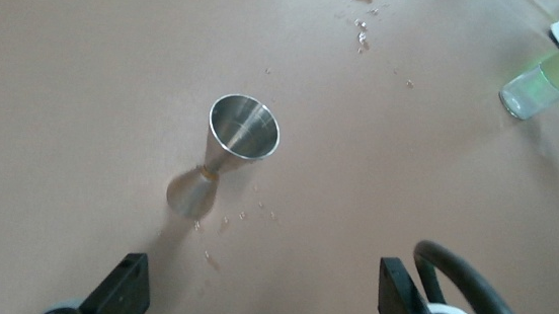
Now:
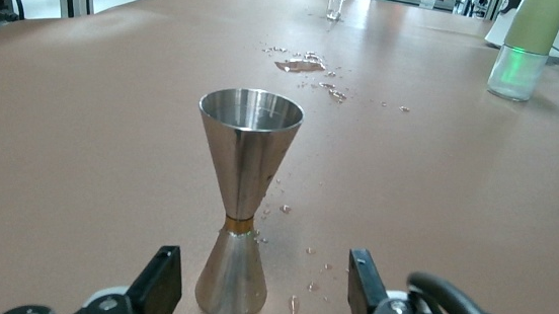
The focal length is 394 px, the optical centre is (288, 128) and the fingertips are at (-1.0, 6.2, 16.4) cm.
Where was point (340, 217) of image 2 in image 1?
[292, 170]
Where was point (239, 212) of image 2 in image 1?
[213, 170]
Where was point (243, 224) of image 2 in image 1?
[213, 176]
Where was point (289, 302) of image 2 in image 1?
[222, 219]
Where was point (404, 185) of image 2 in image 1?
[355, 163]
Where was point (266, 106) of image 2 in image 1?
[253, 131]
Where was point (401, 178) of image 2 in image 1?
[357, 155]
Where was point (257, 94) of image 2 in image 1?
[255, 114]
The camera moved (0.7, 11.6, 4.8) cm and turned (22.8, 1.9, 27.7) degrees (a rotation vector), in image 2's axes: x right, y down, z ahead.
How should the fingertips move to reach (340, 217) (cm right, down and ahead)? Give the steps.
In image 1: (292, 170)
Lens distortion: small
Corrected for the turn = (292, 170) rotated by (-22.8, -1.9, -27.7) degrees = (341, 334)
Shift in y = 334 - 217 = 117 px
Pixels from centre = 334 - 128 = 206 px
Depth = (focal length × move down - pixels from centre × move ahead) / shift = (394 × 11.6 - 206 × 4.8) / 117 = (4570.4 - 988.8) / 117 = 3581.6 / 117 = 30.6 cm
Right of the camera = (x - centre x) × depth / focal length = (340 - 288) × 30.6 / 394 = 4.0 cm
Down from the camera = (y - centre y) × depth / focal length = (217 - 128) × 30.6 / 394 = 6.9 cm
From the fingertips = (right, down, depth) - fingertips = (4.0, 6.9, 30.6) - (-1.0, 6.2, 16.4) = (5.0, 0.7, 14.2) cm
If I closed now, would that point be between the fingertips? no
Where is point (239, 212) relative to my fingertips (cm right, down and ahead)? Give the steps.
In image 1: (213, 170)
Lens distortion: small
Corrected for the turn = (213, 170) rotated by (-22.8, -1.9, -27.7) degrees = (262, 381)
Shift in y = 381 - 212 = 169 px
Pixels from centre = 381 - 128 = 253 px
Depth = (focal length × move down - pixels from centre × move ahead) / shift = (394 × 11.6 - 253 × 4.8) / 169 = (4570.4 - 1214.4) / 169 = 3356 / 169 = 19.9 cm
Right of the camera = (x - centre x) × depth / focal length = (239 - 288) × 19.9 / 394 = -2.5 cm
Down from the camera = (y - centre y) × depth / focal length = (212 - 128) × 19.9 / 394 = 4.2 cm
From the fingertips = (right, down, depth) - fingertips = (-2.5, 4.2, 19.9) - (-1.0, 6.2, 16.4) = (-1.5, -2.0, 3.5) cm
If I closed now, would that point be between the fingertips? no
